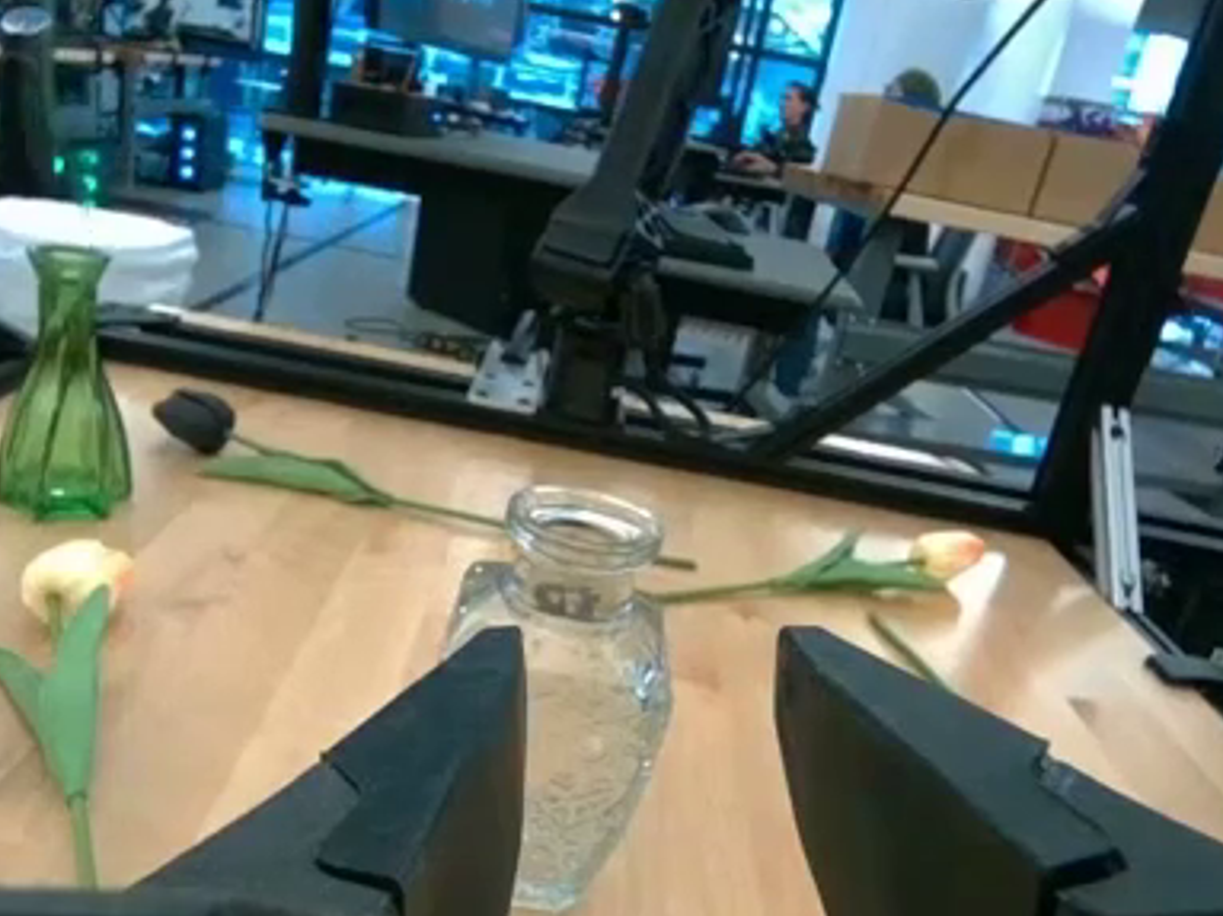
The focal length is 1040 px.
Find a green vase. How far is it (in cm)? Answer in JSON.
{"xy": [62, 454], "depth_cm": 50.1}
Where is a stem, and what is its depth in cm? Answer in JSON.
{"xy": [78, 802], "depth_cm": 32.6}
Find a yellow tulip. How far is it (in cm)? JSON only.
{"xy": [78, 566], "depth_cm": 41.4}
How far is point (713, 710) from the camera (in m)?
0.459
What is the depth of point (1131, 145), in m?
2.290
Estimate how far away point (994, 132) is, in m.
2.334
